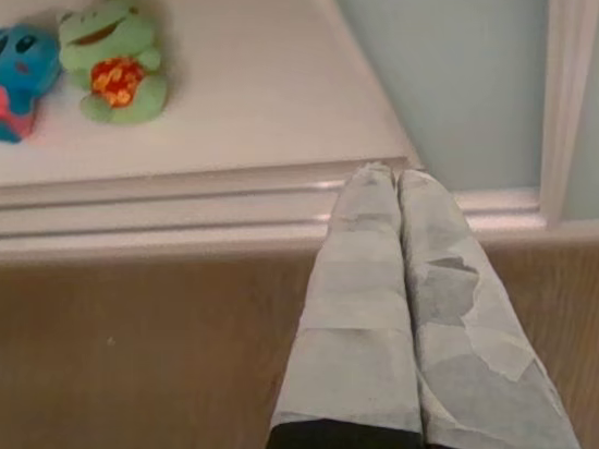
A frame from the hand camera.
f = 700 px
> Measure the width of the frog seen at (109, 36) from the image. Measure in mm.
I'd put it at 124 millimeters.
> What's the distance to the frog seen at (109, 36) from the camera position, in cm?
Approximately 92.9 centimeters.
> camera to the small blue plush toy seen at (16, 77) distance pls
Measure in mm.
Around 951 millimeters.
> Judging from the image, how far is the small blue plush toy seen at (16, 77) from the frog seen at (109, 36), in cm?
Around 14.5 centimeters.
